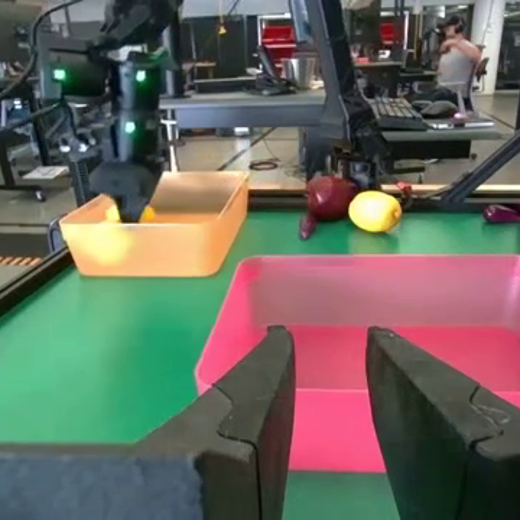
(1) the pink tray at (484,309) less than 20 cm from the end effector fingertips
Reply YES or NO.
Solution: NO
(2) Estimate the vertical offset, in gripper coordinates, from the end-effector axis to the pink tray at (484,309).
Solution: down 12.6 cm
